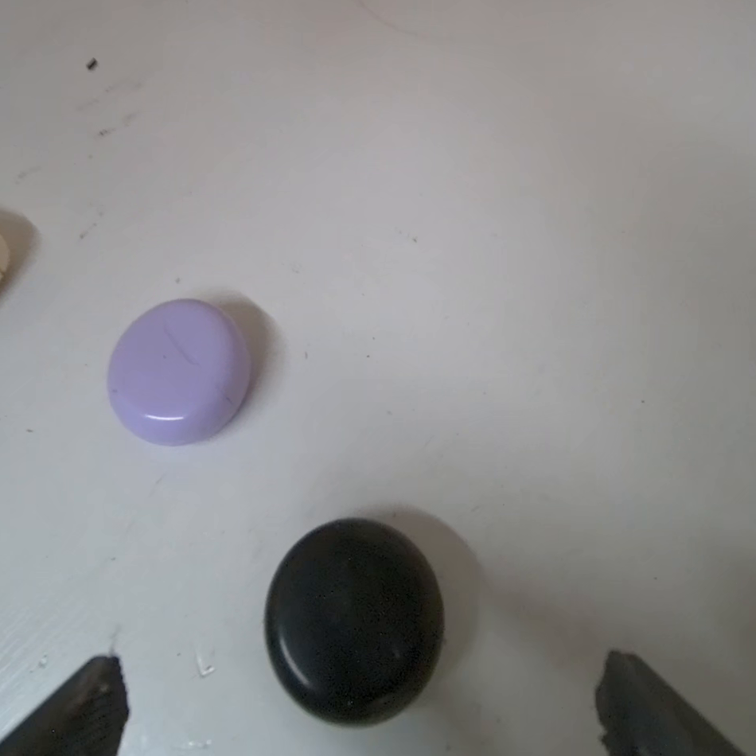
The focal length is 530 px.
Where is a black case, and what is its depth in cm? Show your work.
Position in the image: (354, 621)
Edges: (264, 621), (444, 621)
Size in pixels = 444 - 264 = 180 px
Actual size: about 4.8 cm
Depth = focal length * actual size / size in pixels = 530 * 4.8 / 180 = 14.1 cm
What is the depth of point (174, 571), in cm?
17.2
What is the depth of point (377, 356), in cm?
19.1
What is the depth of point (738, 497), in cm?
15.6
